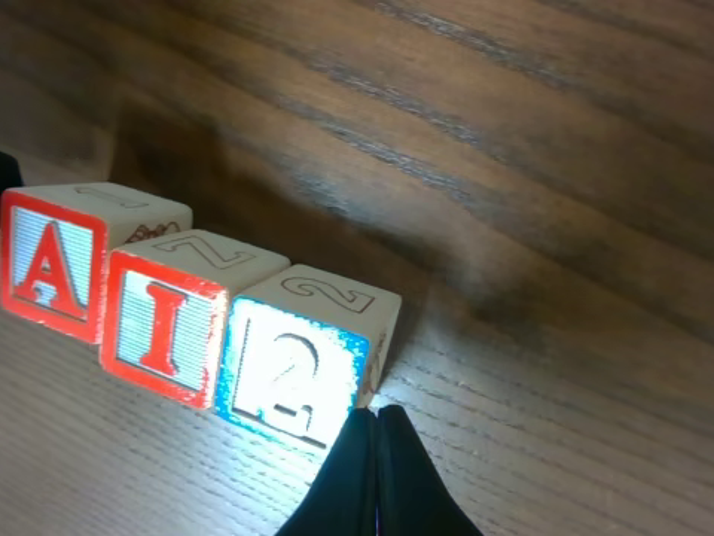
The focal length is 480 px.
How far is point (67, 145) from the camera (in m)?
0.136
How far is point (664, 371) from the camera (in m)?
0.106
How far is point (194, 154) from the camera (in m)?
0.126
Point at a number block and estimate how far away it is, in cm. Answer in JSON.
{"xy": [310, 326], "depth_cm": 9.3}
